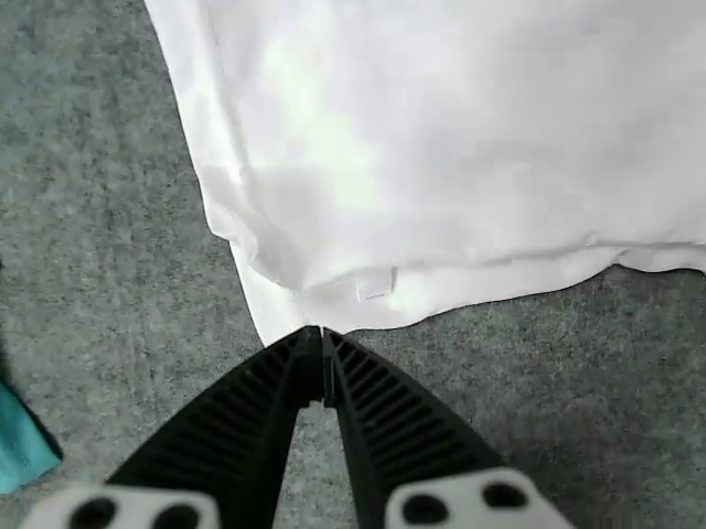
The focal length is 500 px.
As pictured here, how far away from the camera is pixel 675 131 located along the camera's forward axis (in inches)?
7.43

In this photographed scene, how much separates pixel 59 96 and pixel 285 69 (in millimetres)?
88

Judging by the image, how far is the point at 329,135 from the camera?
19.2 cm

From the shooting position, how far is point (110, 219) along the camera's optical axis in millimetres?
204

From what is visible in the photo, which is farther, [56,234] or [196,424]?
[56,234]

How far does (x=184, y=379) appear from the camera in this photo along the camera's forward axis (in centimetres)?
21.7

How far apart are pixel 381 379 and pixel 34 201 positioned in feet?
0.557

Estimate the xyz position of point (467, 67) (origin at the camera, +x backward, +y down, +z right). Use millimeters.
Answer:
(-184, -70, 47)

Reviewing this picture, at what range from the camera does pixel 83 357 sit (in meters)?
0.217

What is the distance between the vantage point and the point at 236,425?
94 millimetres

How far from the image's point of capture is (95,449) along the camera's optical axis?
0.226 meters

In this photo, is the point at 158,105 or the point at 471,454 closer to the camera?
the point at 471,454

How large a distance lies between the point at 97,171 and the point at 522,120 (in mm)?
166

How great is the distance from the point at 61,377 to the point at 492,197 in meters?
0.197

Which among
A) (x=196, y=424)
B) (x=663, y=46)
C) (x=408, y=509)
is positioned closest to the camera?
(x=408, y=509)

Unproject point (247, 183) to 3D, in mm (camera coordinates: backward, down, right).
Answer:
(-199, -30, -36)

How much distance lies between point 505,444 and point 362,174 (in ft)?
0.432

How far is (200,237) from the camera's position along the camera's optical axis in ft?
0.671

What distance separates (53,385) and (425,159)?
0.186 meters

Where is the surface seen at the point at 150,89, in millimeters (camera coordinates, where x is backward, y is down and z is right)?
(-193, -65, -72)

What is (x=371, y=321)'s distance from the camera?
0.679 ft

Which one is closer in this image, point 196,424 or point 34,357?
point 196,424

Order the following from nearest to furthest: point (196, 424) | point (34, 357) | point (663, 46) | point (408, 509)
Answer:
1. point (408, 509)
2. point (196, 424)
3. point (663, 46)
4. point (34, 357)
